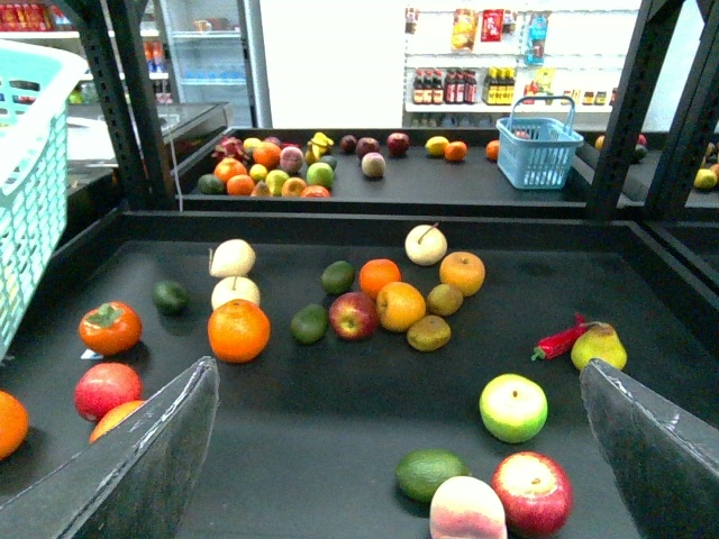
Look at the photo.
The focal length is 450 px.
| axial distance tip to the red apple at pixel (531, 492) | 21 centimeters |
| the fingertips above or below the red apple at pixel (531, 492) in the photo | above |
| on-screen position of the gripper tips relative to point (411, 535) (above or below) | above |
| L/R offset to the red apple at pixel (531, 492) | right: 17 centimeters |
